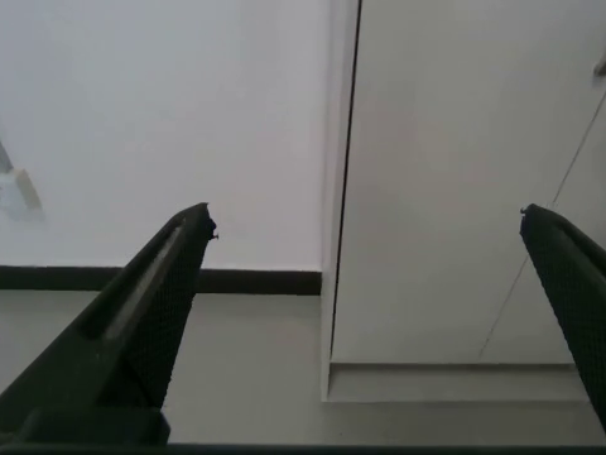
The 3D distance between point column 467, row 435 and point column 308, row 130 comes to 19 inches.
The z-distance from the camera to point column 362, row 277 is 16 inches.
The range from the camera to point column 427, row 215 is 15 inches.
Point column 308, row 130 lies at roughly 22 inches from the camera.
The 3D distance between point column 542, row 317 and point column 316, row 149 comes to 14 inches.
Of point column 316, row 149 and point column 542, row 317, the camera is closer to point column 542, row 317.
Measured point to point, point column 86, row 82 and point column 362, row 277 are 16 inches apart.
